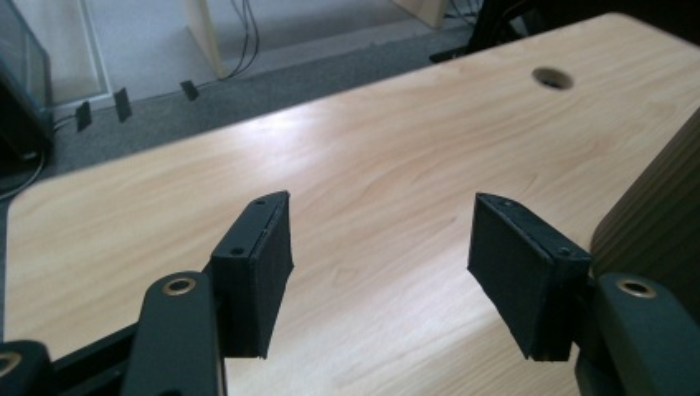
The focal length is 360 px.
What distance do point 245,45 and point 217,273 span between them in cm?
188.8

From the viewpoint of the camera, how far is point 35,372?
51mm

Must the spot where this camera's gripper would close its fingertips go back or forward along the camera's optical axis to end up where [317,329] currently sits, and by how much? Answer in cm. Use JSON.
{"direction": "forward", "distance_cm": 11.2}

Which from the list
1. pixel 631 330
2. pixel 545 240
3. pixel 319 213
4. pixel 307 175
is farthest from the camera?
pixel 307 175

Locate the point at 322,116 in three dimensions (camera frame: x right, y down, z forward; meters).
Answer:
(-0.027, -0.082, 0.361)

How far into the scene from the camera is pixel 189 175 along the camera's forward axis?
303mm

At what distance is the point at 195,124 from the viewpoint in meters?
1.345

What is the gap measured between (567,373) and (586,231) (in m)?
0.120

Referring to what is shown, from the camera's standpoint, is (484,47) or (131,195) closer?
(131,195)

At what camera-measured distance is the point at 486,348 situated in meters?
0.222

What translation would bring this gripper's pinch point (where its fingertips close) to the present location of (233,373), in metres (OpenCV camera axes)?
(-0.077, 0.095, 0.094)

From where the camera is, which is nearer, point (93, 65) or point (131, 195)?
point (131, 195)

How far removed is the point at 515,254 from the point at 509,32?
188.3cm

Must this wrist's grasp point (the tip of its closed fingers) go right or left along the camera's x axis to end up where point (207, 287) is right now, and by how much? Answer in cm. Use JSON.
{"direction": "left", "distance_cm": 3.6}

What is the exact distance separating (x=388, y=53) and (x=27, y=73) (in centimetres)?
142.1

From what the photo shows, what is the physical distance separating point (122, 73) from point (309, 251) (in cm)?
170.1

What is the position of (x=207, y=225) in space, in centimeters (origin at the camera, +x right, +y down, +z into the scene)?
(-10.8, 2.1, 27.2)

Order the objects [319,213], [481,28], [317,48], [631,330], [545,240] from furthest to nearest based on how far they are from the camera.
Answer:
[317,48] → [481,28] → [319,213] → [545,240] → [631,330]

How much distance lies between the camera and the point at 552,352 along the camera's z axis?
0.073 metres

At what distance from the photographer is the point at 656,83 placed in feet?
1.414

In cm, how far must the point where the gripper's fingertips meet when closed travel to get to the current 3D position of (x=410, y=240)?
16.4

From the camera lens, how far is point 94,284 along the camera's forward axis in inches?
9.36

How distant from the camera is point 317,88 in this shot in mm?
1526

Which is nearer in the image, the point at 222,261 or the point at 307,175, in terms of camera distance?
the point at 222,261

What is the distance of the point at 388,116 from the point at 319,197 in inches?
5.00

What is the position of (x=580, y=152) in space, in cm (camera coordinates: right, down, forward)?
(22.3, -4.4, 34.4)

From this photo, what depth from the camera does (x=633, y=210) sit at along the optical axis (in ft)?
0.764
